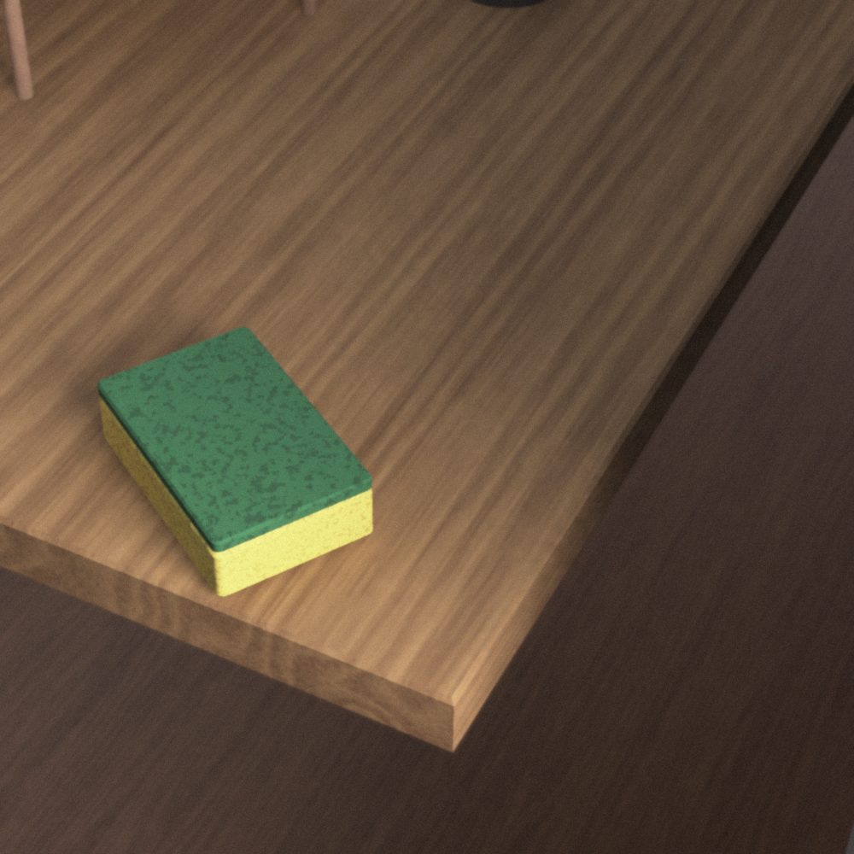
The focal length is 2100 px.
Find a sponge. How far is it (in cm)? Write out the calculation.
Position in the image: (236, 459)
Edge pixels: (158, 511), (310, 402)
Span in the image = √((310 − 158)² + (511 − 402)²) = 187 px
Physical span ≈ 7.0 cm
Depth = focal length × physical span ÷ span in the image = 2100 × 7.0 ÷ 187 = 78.6 cm
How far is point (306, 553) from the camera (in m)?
0.772
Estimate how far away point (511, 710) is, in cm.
176.1
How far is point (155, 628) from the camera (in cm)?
78.9
